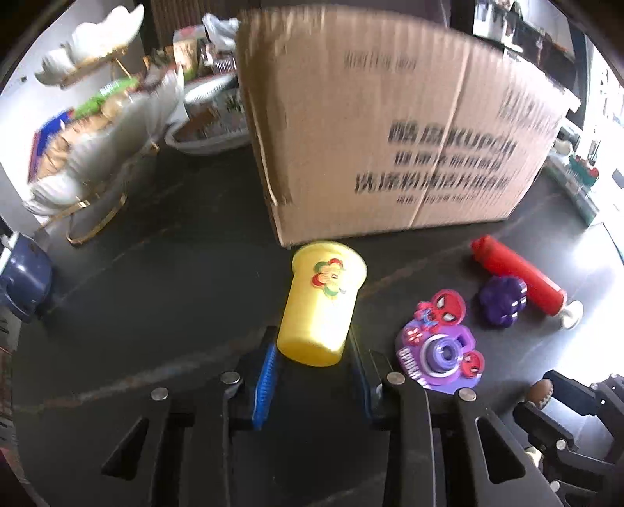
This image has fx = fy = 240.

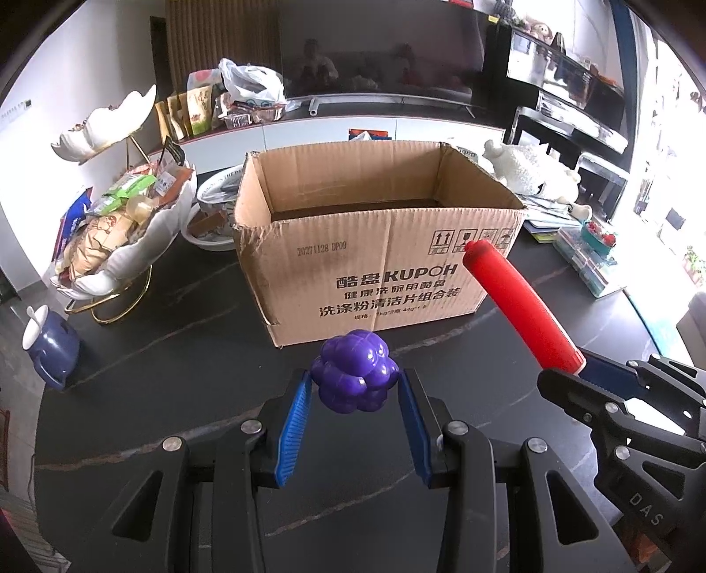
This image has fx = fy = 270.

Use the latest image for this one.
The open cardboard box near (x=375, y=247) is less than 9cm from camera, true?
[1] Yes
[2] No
[2] No
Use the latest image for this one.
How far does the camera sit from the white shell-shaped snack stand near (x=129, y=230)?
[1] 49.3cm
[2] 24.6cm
[2] 24.6cm
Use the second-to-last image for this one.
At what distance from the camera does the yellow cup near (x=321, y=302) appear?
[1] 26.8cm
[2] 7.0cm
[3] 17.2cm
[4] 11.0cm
[4] 11.0cm
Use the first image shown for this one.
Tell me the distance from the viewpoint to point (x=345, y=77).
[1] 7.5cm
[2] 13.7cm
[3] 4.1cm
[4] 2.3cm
[1] 7.5cm
